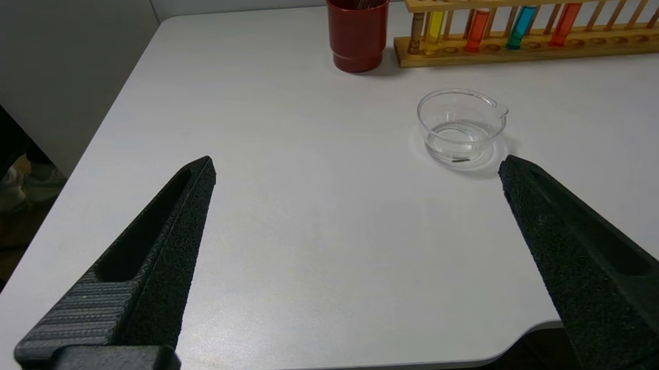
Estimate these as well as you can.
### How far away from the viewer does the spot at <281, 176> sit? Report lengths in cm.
About 38.5 centimetres

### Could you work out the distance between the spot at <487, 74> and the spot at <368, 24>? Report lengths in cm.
About 17.1 centimetres

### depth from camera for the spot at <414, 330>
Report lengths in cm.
About 27.5 centimetres

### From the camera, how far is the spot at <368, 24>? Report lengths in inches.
About 17.7 inches

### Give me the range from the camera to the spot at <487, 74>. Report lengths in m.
About 0.477 metres

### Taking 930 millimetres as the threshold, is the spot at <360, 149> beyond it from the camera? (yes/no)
No

